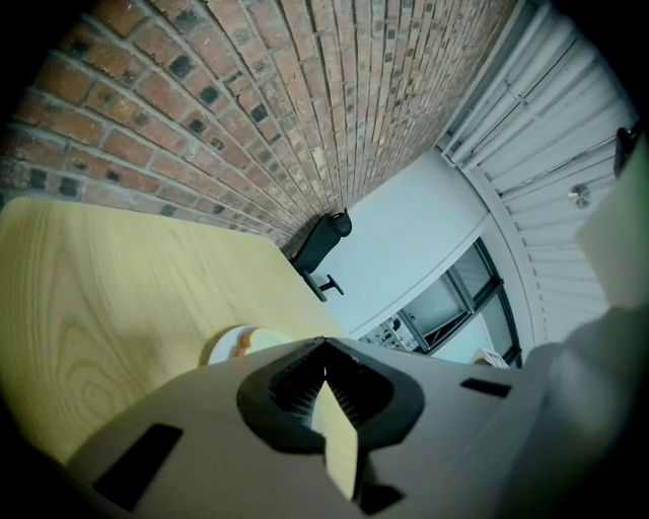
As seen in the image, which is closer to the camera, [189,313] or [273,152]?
[189,313]

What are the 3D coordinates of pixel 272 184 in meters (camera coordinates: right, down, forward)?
(-0.207, -0.301, 0.547)

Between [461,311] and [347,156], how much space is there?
2436 millimetres

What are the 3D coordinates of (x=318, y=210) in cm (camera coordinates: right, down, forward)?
(-4.3, -36.8, 106.5)

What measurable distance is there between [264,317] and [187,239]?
180 millimetres

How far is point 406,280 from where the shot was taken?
4.865 ft

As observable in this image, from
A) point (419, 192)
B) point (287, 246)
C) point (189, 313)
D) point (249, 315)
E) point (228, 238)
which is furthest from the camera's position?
point (419, 192)

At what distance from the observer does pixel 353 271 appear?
156.2 cm

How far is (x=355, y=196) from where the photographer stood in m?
1.31

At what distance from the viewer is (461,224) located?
4.537ft

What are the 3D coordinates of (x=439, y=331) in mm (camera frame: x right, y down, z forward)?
(1620, 1001, 1752)

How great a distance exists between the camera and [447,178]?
55.29 inches

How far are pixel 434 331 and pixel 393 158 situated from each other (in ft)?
7.36

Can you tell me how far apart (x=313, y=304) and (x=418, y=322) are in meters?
2.03

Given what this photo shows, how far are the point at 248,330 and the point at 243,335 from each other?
1.2 centimetres

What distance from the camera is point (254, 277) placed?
296 mm

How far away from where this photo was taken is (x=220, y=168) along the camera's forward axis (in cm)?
33.9

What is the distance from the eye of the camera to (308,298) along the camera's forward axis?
0.46 m

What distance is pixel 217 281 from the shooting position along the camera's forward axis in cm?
20.4

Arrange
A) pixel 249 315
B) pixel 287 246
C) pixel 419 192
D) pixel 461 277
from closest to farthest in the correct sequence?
pixel 249 315, pixel 287 246, pixel 419 192, pixel 461 277

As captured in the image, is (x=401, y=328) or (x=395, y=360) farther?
(x=401, y=328)

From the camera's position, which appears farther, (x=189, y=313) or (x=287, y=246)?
(x=287, y=246)

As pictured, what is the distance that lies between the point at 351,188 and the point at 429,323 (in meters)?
2.03
